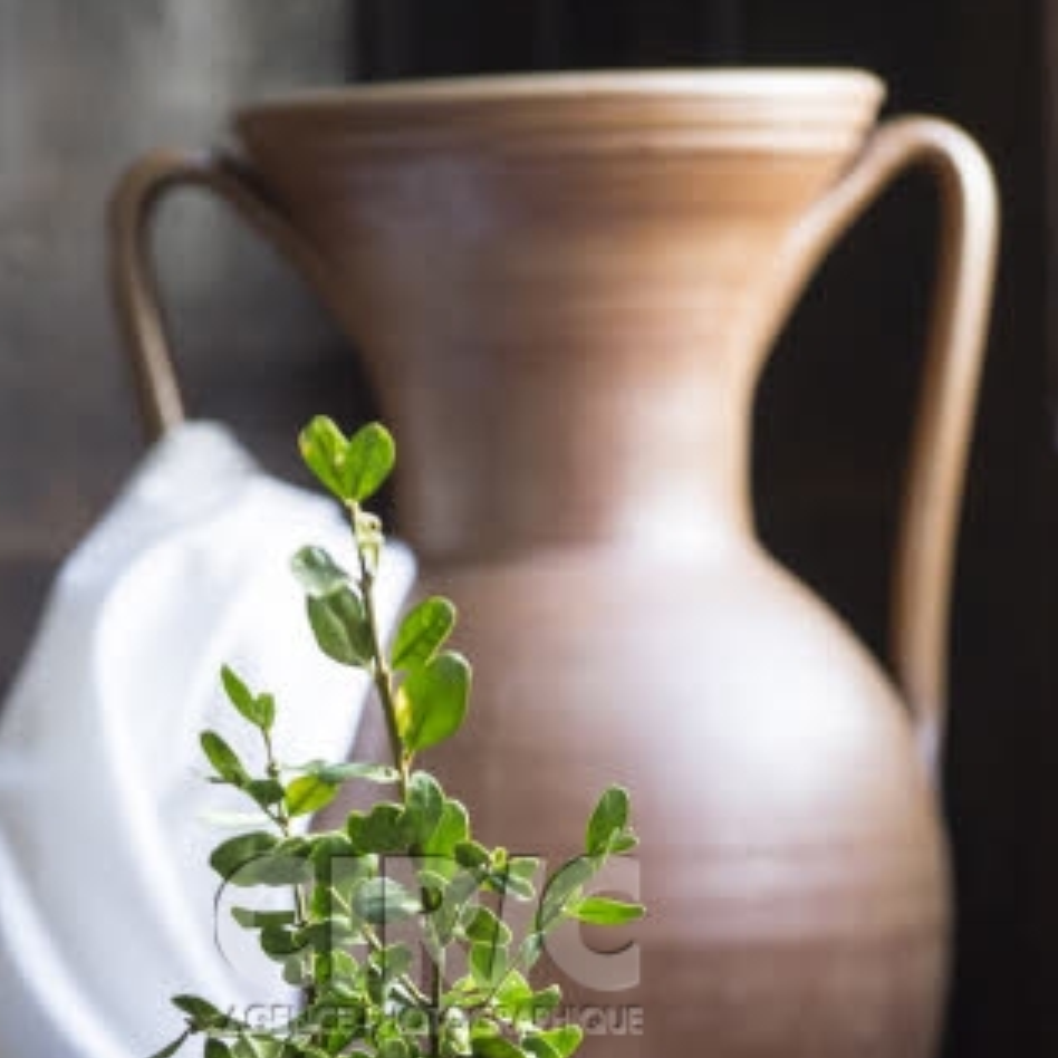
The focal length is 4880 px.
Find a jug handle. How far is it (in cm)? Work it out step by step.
Location: (935, 383)
Endpoints: (922, 115), (935, 765)
Apparent size = √((935 − 922)² + (765 − 115)²) = 650 px
Actual size ≈ 21.4 cm
Depth = focal length × actual size / apparent size = 4880 × 21.4 / 650 = 160.7 cm
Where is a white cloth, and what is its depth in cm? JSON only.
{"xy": [128, 832], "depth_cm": 157.0}
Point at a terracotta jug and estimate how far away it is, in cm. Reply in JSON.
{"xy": [647, 544], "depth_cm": 155.8}
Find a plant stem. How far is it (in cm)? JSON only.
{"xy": [436, 969], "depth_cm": 114.8}
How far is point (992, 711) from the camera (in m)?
1.867
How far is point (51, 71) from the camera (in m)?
2.052
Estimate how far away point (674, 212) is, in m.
1.529
